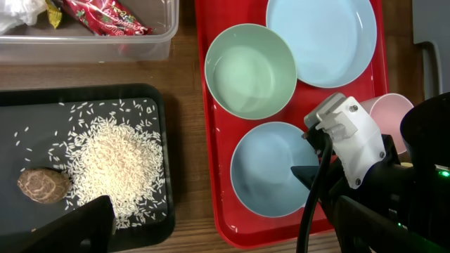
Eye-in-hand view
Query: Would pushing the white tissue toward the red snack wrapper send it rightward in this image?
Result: Yes.
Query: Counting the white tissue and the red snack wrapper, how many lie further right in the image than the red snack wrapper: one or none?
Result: None.
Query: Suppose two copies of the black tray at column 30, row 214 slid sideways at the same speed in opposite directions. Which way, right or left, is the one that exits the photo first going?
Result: Left.
